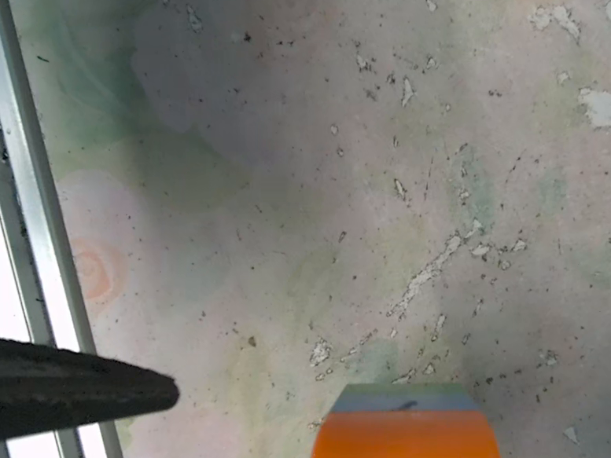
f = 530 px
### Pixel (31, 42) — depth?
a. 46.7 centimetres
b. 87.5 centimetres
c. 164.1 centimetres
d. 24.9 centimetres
d.

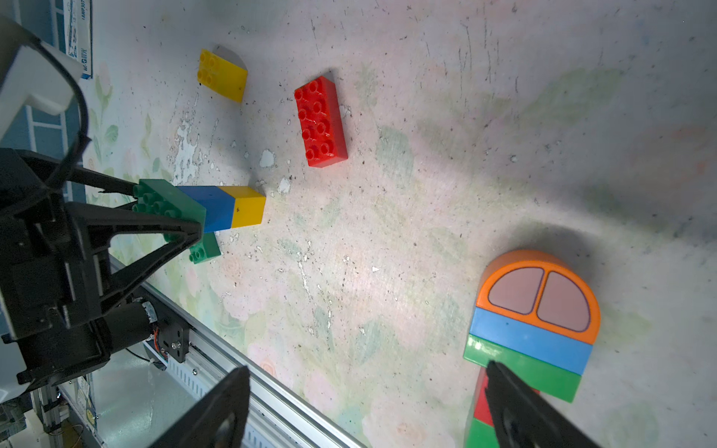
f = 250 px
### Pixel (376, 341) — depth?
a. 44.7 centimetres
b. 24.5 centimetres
b.

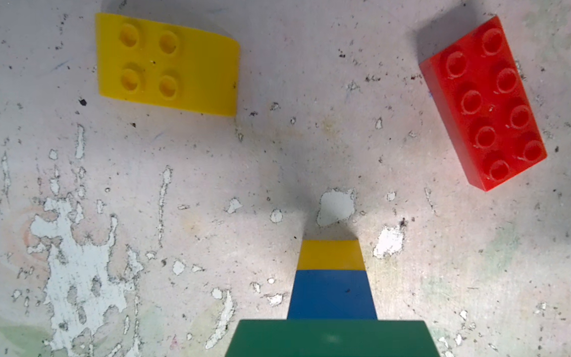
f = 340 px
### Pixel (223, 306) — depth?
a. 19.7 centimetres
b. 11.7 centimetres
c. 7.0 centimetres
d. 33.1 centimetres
a.

